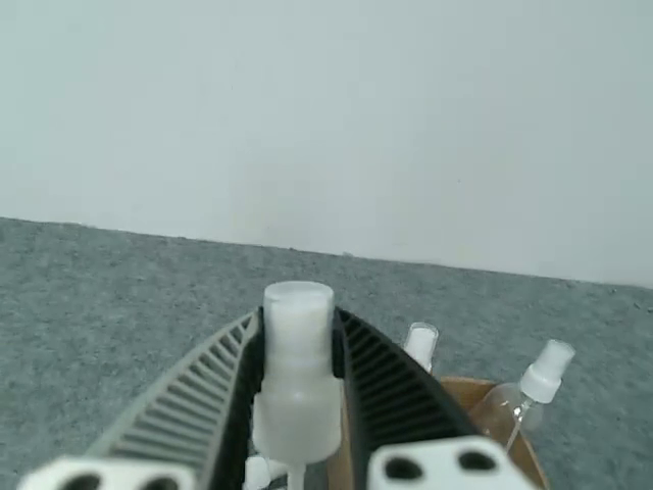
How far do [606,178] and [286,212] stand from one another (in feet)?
1.186

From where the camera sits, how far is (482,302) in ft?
1.655

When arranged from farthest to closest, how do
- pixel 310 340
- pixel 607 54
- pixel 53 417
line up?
pixel 607 54 → pixel 53 417 → pixel 310 340

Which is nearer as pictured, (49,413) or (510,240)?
(49,413)

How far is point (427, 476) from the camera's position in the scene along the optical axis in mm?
70

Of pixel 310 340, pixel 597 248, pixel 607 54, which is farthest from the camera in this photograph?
pixel 597 248

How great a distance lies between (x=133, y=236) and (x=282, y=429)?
36.0cm

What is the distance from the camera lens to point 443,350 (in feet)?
1.457

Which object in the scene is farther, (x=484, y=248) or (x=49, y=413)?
(x=484, y=248)

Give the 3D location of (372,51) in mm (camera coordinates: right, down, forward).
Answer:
(41, -173, 406)

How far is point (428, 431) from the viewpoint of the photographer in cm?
8.1

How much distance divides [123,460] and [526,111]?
1.575 feet

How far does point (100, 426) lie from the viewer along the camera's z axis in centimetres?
31.0

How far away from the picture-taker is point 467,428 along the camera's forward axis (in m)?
0.082

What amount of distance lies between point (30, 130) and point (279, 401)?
0.413m

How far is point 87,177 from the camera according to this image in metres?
0.452

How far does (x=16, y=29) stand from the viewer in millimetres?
363

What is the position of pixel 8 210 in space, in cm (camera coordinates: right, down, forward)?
(-31.9, -3.8, 46.4)

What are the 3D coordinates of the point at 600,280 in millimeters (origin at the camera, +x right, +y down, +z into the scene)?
(375, 43, 632)

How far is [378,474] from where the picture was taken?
0.072 metres

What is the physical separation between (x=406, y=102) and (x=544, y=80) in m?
0.133

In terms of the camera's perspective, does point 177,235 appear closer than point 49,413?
No
